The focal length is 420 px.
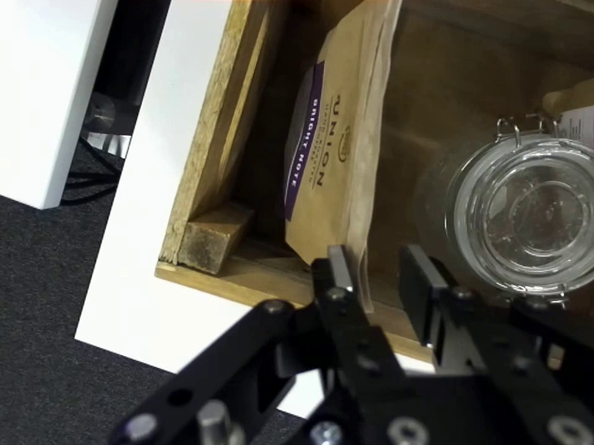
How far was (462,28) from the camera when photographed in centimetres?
32.4

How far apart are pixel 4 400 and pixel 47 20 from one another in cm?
132.9

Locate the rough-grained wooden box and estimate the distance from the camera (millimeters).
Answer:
(211, 124), 208 millimeters

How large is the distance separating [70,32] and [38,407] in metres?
1.290

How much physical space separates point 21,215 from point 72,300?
27.1 centimetres

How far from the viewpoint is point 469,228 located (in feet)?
0.822

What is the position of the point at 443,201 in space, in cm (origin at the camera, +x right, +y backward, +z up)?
(9.5, -27.6, 1.4)

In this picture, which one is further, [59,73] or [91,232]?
[91,232]

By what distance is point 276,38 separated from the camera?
0.990ft

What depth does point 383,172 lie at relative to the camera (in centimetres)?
34.4

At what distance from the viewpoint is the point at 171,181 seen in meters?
0.354

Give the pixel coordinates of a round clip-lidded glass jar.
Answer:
(546,213)

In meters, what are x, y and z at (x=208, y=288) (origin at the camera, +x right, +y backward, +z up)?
(-0.046, -0.221, -0.035)

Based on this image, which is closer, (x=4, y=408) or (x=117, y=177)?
(x=117, y=177)

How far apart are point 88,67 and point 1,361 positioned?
1.245 m

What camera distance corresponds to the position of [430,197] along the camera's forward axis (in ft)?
1.036

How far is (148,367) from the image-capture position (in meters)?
1.199

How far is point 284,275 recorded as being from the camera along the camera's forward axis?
0.263 meters

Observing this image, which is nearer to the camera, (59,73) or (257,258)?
(257,258)
